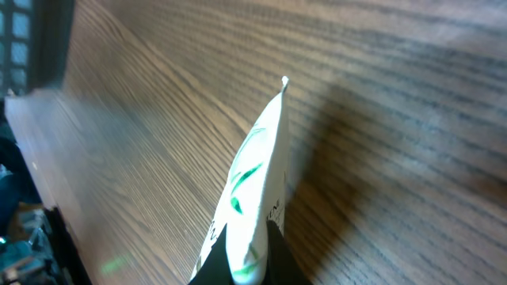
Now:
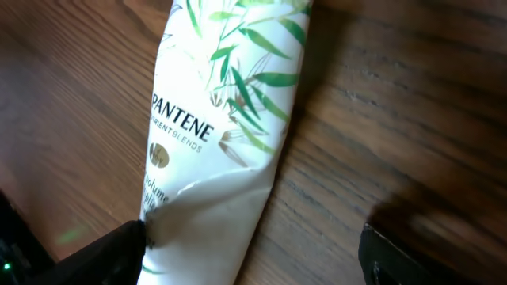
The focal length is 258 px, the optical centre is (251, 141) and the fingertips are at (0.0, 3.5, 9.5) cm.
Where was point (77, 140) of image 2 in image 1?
[158, 203]
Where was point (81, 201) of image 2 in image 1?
[144, 251]
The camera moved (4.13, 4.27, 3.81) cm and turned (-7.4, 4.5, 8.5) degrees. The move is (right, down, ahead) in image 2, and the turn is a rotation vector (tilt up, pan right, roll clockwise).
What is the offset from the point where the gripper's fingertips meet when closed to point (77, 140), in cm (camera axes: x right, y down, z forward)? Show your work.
Match in image 1: (158, 203)
Lens distortion: small
Without the rotation = (158, 203) rotated by (7.4, -4.5, -8.5) degrees = (145, 185)
Shift in x = 145 - 77 = 68 px
Pixels from centre = 145 - 251 = -106 px
Depth = (focal length * move right - pixels from centre * move ahead) / shift = (258 * 4.13 - (-106) * 3.81) / 68 = (1065.54 - (-403.86)) / 68 = 1469.4 / 68 = 21.6 cm
Right of the camera = (x - centre x) * depth / focal length = (77 - 251) * 21.6 / 258 = -14.6 cm
Down from the camera = (y - centre y) * depth / focal length = (140 - 141) * 21.6 / 258 = -0.1 cm
From the fingertips = (right, down, depth) - fingertips = (-14.6, -0.1, 21.6) - (0.0, 3.5, 9.5) = (-14.6, -3.6, 12.1) cm
Is that point where the fingertips would close? no
